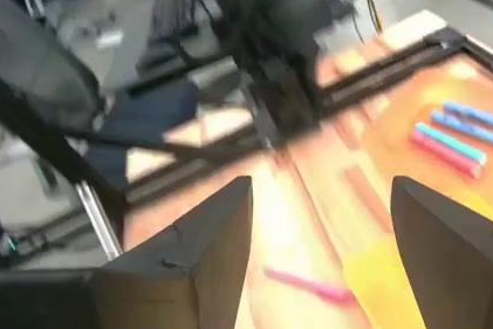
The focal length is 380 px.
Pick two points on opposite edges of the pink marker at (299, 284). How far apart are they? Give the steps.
True size ≈ 13.0 cm
Endpoints: (265, 275), (355, 299)
Apparent size = sqrt((355 - 265)^2 + (299 - 275)^2) = 93 px
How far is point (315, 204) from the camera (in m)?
0.599
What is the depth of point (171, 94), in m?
1.123
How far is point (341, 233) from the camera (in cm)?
54.7
